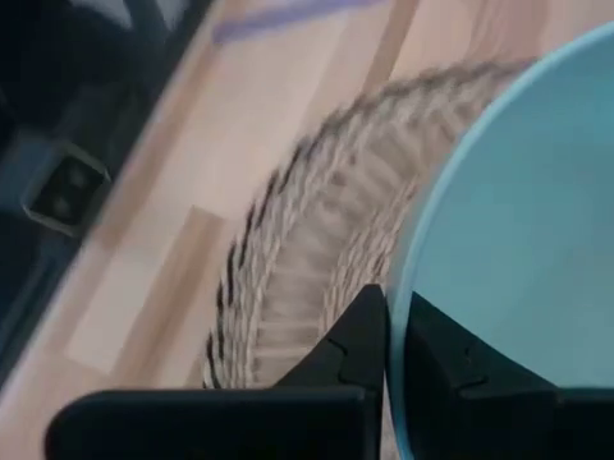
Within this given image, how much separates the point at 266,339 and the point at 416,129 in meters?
0.162

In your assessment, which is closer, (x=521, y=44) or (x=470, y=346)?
(x=470, y=346)

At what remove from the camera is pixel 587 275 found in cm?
12.1

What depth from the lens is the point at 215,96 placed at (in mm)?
295

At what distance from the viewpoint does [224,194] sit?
0.274m

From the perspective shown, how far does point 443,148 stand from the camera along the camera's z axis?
0.259 m

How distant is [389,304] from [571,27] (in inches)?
11.75

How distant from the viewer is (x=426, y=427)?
0.070 meters

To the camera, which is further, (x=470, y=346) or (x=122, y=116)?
(x=122, y=116)

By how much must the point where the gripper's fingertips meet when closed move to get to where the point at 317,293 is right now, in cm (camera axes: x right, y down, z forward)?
(-1.4, 1.8, 13.9)

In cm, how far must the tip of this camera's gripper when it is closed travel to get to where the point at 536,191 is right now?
5.4

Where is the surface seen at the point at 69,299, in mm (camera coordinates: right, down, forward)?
(-146, 43, 269)

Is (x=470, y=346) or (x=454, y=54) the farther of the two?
(x=454, y=54)

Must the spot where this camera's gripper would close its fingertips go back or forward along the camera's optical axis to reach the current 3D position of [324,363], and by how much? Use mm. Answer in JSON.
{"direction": "back", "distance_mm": 43}

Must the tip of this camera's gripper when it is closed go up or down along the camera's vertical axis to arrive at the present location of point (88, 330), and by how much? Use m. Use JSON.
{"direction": "down", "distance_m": 0.042}

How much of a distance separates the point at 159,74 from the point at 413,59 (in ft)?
0.591

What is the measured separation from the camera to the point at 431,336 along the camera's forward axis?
2.85 inches

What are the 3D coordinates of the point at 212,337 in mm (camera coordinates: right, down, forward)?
(-54, 63, 247)

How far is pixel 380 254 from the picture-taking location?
0.808 feet

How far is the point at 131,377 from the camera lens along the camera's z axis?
250 mm

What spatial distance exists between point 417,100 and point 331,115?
58mm

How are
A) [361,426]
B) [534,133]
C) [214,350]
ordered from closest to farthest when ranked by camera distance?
[361,426] → [534,133] → [214,350]

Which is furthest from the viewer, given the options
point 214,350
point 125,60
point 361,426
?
point 125,60

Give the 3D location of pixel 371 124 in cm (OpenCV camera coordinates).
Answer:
(4.3, -7.0, 27.0)

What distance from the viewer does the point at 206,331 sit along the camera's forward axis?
0.251 metres

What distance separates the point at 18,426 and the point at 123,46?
0.255 metres

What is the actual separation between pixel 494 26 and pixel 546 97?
0.227m
